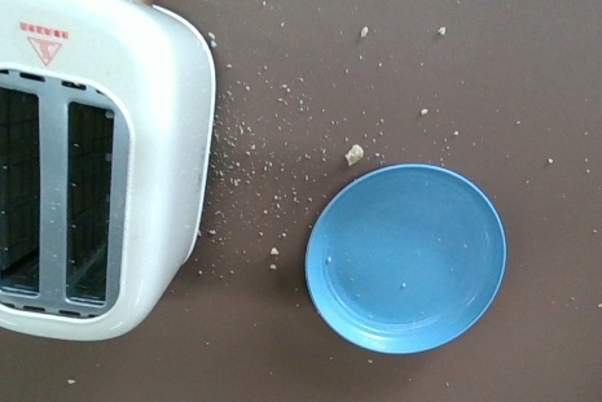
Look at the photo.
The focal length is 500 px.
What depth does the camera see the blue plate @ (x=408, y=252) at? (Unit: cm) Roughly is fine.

50

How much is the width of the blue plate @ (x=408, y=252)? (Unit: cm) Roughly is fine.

19

